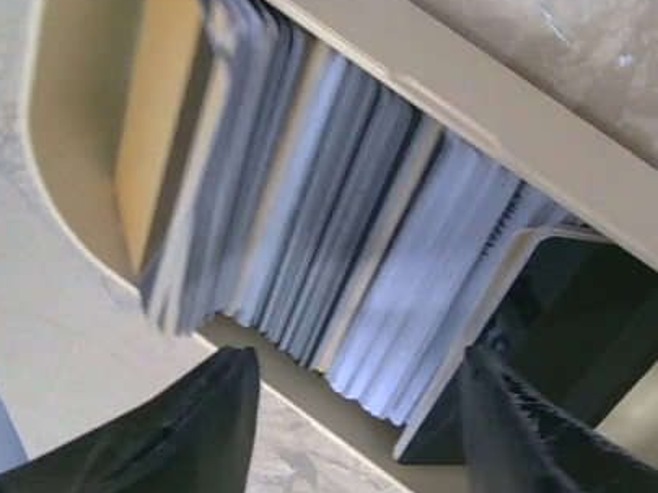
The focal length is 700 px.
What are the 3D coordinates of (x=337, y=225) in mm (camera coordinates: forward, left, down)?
(161, -2, -5)

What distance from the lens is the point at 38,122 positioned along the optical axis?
0.616 ft

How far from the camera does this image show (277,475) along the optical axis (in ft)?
0.96

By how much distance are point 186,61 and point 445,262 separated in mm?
71

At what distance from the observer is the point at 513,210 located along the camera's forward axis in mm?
140

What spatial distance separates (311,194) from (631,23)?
79 millimetres

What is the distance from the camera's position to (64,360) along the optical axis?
0.33 m

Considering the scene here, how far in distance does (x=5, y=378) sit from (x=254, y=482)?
14.6cm

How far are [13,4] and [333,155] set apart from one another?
0.14 metres

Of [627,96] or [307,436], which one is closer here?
[627,96]

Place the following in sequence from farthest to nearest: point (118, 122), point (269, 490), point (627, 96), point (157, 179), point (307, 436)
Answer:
point (269, 490) → point (307, 436) → point (118, 122) → point (157, 179) → point (627, 96)

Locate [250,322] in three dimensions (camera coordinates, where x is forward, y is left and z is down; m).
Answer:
(0.191, 0.021, 0.021)

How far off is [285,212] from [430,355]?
0.05m

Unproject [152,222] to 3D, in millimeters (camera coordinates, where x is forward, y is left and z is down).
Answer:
(175, 43, -6)

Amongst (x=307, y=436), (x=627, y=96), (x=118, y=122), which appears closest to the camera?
(x=627, y=96)

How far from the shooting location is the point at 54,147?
0.20 metres

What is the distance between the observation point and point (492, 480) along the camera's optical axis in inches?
4.00

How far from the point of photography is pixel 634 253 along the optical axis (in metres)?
0.12

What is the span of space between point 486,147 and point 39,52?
11.2 cm

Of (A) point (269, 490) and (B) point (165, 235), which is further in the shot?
(A) point (269, 490)

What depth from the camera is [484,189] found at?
0.462 feet

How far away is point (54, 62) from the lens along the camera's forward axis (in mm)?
180
